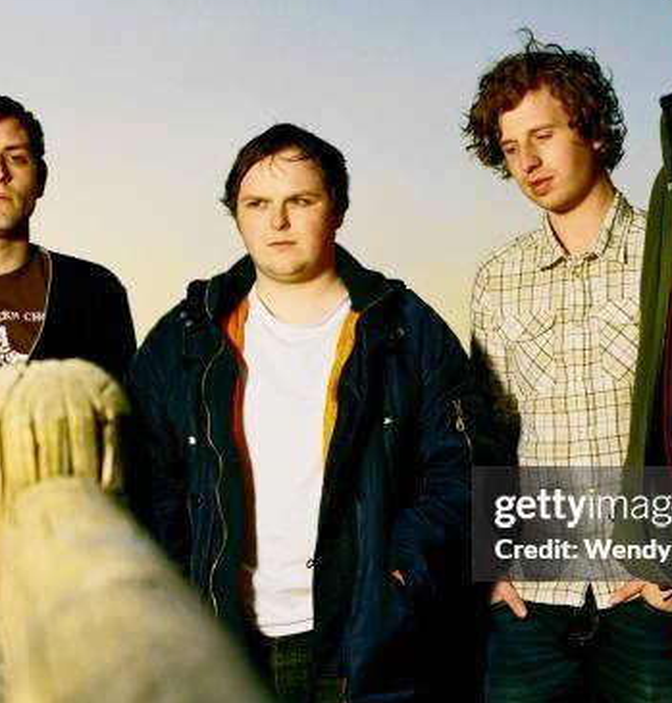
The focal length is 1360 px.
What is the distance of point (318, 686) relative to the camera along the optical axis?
2.68 meters

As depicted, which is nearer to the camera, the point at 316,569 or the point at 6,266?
the point at 316,569

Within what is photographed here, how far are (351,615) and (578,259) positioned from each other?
0.96 m

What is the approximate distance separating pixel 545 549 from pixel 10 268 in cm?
139

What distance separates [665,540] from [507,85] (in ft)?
3.71

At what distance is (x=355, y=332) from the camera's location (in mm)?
2793

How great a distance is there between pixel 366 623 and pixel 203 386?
582 mm

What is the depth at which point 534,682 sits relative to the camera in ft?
9.64

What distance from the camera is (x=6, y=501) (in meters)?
0.95

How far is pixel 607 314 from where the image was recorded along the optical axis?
2.98m

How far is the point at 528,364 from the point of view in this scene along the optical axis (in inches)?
119

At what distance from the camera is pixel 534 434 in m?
2.99

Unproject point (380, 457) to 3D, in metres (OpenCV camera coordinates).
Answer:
(0.09, 0.21, 2.73)

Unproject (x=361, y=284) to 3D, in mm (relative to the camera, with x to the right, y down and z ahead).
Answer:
(53, -141, 2856)

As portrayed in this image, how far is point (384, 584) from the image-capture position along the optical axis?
266 cm

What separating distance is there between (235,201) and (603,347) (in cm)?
86

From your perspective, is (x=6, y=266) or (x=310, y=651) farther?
(x=6, y=266)

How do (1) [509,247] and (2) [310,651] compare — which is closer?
(2) [310,651]

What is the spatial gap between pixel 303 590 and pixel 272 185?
0.83 meters

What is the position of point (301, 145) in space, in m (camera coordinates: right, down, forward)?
(-0.07, -0.44, 2.89)

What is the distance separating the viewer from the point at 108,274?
3.39 metres
